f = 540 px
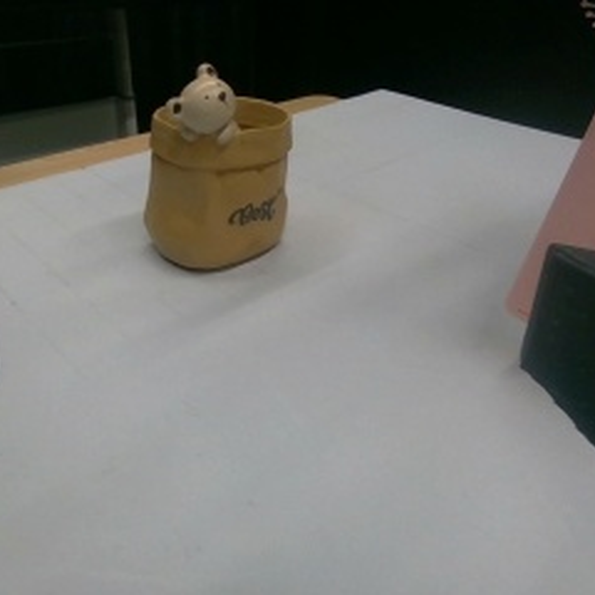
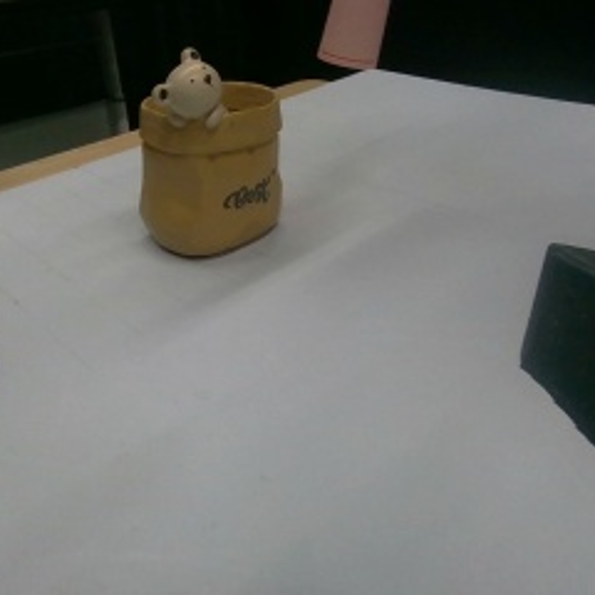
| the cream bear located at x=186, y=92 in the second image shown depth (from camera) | 249 millimetres. |
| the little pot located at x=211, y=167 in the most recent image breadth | 74 millimetres. |
